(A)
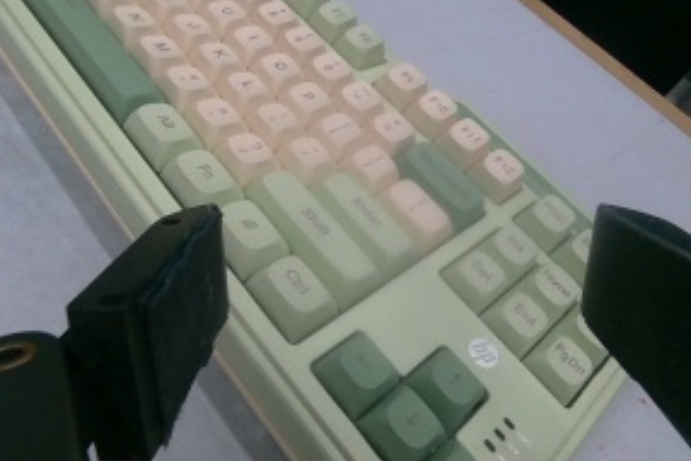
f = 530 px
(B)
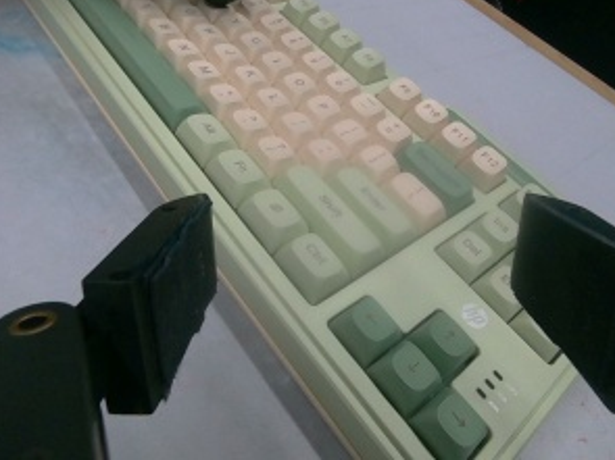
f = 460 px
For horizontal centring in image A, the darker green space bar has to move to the right.
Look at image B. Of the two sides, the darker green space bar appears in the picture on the left.
